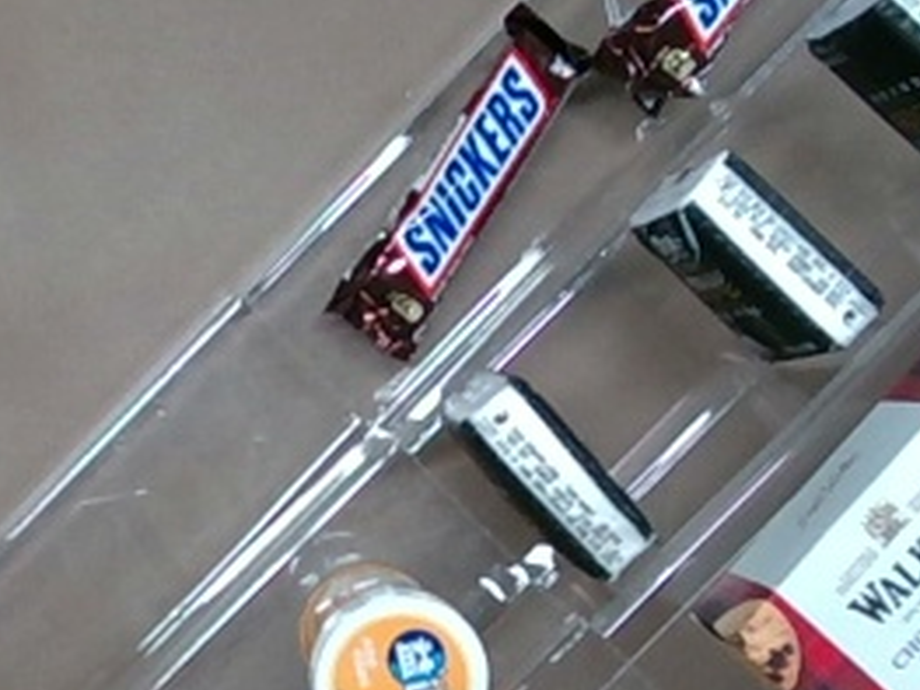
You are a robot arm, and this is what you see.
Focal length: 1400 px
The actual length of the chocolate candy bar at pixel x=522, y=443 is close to 0.076m.
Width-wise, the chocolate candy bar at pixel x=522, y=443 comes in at 0.027m.
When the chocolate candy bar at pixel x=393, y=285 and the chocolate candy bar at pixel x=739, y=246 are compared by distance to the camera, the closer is the chocolate candy bar at pixel x=739, y=246.
